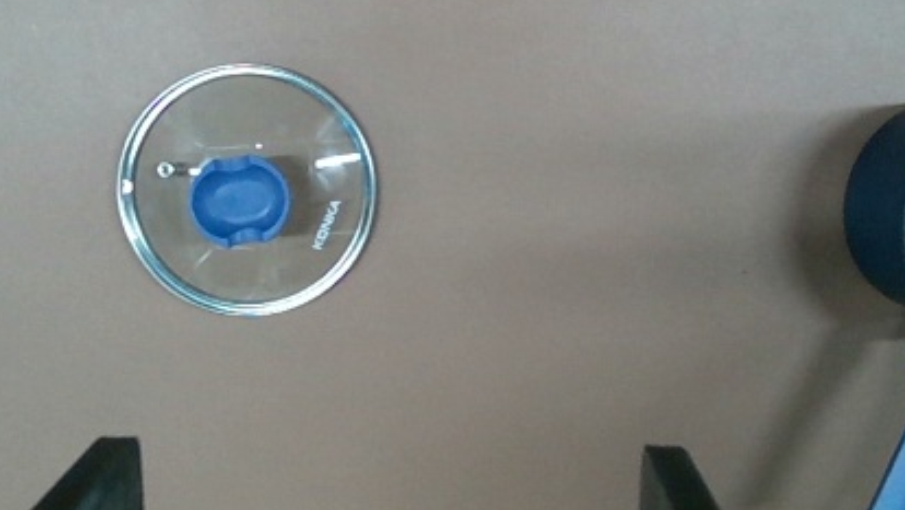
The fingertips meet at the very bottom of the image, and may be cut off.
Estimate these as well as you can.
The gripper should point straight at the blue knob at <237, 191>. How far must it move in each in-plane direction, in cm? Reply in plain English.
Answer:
For a straight-on approach to the blue knob at <237, 191>, shift the end effector 12.3 cm left and 1.8 cm up.
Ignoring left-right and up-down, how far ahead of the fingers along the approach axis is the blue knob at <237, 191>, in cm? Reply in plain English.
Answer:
Looking down the gripper's axis, the fingertips are behind the blue knob at <237, 191> by 37.5 cm.
